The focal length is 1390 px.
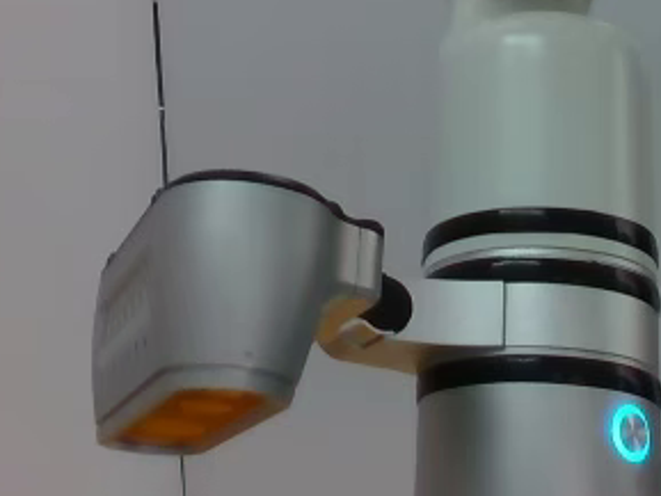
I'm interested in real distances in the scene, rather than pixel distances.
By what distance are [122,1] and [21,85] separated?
140 mm

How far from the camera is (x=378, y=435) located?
0.912m

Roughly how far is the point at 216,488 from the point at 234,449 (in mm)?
30

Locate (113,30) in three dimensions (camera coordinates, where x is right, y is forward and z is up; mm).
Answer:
(-141, 908, 141)

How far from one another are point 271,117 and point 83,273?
0.165m

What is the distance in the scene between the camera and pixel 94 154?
0.881 meters

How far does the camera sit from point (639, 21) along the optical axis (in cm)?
85.0

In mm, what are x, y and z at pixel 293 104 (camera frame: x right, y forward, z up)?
(-25, 929, 96)

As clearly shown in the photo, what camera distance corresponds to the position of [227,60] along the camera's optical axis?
0.943 m

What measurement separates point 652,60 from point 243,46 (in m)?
0.275

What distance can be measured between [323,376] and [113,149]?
201 millimetres

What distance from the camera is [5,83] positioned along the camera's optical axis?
79.0 cm

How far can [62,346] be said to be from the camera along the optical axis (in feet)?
2.758

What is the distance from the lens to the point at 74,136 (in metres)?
0.858

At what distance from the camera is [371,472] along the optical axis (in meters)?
0.914

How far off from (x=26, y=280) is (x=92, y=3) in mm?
189

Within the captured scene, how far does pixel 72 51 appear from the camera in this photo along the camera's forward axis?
85.7cm

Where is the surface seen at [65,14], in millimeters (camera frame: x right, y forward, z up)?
(-161, 852, 142)
